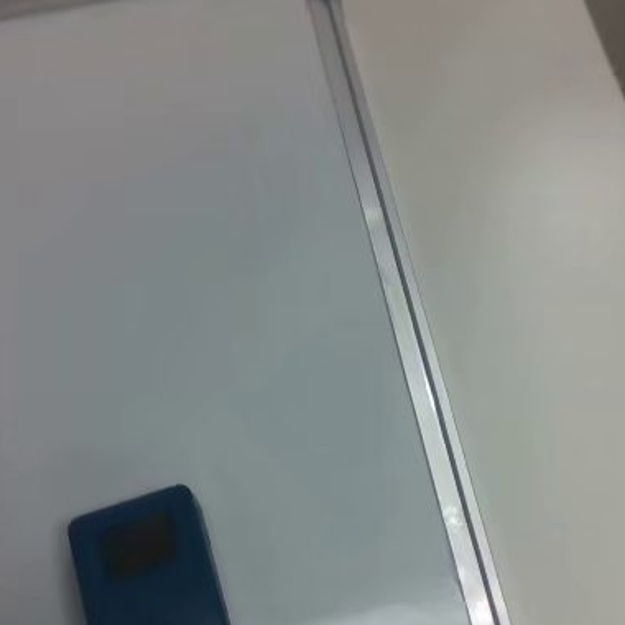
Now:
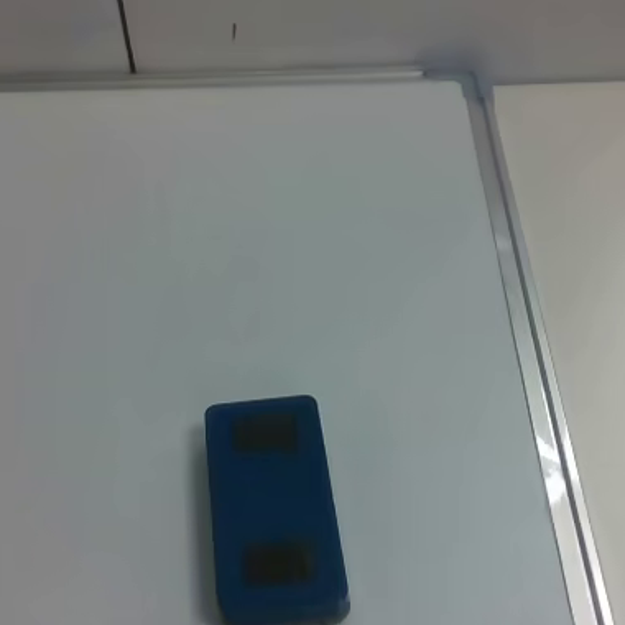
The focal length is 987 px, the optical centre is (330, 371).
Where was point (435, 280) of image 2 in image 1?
[302, 276]
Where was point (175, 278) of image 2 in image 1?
[2, 321]
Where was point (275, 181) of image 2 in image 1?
[97, 159]
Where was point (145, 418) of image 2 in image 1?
[1, 522]
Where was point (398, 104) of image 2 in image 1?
[228, 19]
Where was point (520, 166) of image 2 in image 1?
[380, 92]
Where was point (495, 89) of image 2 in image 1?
out of view
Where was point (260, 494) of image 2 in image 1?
out of view
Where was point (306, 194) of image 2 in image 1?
[138, 173]
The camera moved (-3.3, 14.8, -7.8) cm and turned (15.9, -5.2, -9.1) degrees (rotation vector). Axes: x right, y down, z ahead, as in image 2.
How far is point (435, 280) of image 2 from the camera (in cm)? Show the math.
Match in image 1: (302, 276)
Lens distortion: small
With the camera's turn undone = (302, 276) rotated by (-15.9, 5.2, 9.1) degrees = (386, 555)
Disparity in y = 555 − 280 = 275 px
Pixels from centre = 555 − 371 = 184 px
Depth = (focal length × move down − pixels from centre × move ahead) ÷ disparity = (987 × 14.8 − 184 × (-7.8)) ÷ 275 = (14607.6 − (-1435.2)) ÷ 275 = 16042.8 ÷ 275 = 58.3 cm
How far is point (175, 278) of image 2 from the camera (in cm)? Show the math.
Match in image 1: (2, 321)
Lens distortion: small
With the camera's turn undone = (2, 321) rotated by (-15.9, 5.2, 9.1) degrees = (84, 551)
Disparity in y = 551 − 278 = 273 px
Pixels from centre = 551 − 371 = 180 px
Depth = (focal length × move down − pixels from centre × move ahead) ÷ disparity = (987 × 14.8 − 180 × (-7.8)) ÷ 273 = (14607.6 − (-1404)) ÷ 273 = 16011.6 ÷ 273 = 58.7 cm
